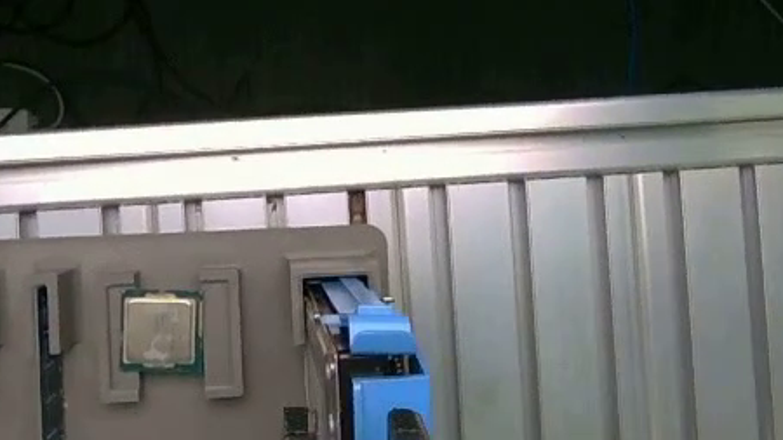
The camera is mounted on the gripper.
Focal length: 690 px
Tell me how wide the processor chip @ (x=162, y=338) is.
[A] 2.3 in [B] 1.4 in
B
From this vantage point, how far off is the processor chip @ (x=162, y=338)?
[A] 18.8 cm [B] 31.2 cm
B
